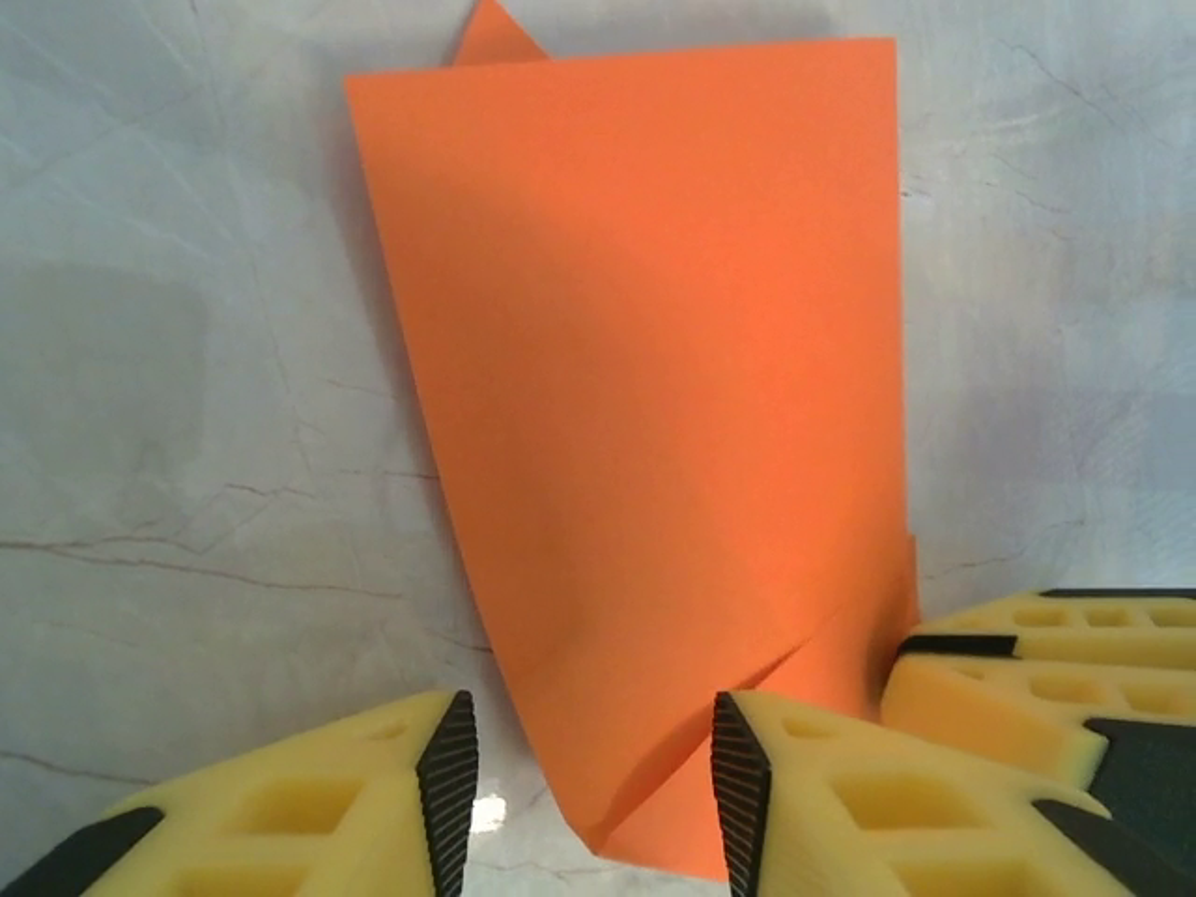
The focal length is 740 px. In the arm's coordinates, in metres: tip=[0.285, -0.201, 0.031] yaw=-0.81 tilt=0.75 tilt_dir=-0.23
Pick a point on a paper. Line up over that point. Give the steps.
Paper: at (654, 374)
Spot straight below the gripper: (535, 695)
Error right in the picture ~ 0.019 m
Error up in the picture ~ 0.045 m
Picture right, in the arm's axes = (cos(yaw), sin(yaw)) = (cos(-0.81), sin(-0.81)) = (0.689, -0.724)
Picture up, in the arm's axes = (-sin(yaw), cos(yaw)) = (0.724, 0.689)
Move = error right * picture right + error up * picture up = 0.019 * (0.689, -0.724) + 0.045 * (0.724, 0.689) = (0.046, 0.017) m
New position = tip + move = (0.285, -0.201) + (0.046, 0.017) = (0.331, -0.184) m
Distance to move = sqrt(0.046**2 + 0.017**2) = 0.049 m
Already lined up (within 0.02 m)? 0.049 >= 0.02, so no
